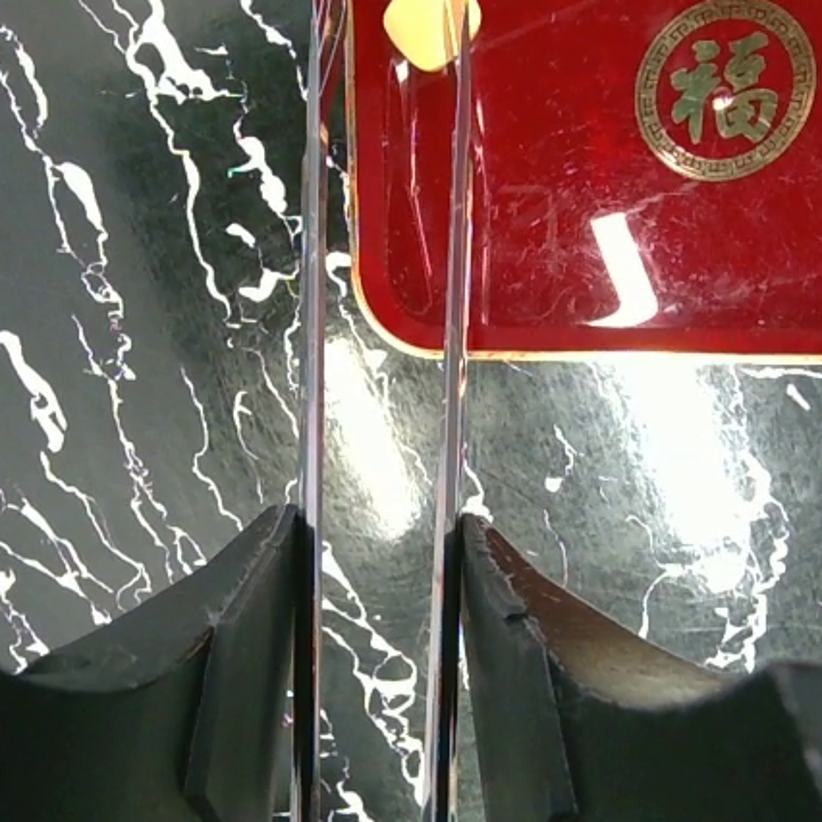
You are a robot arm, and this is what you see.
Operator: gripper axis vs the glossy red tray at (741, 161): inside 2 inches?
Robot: No.
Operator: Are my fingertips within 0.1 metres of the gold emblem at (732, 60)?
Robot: No.
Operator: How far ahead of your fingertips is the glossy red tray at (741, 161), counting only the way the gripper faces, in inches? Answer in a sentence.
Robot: In the gripper's forward direction, the gap from the tips to the glossy red tray at (741, 161) measures 5.8 inches.
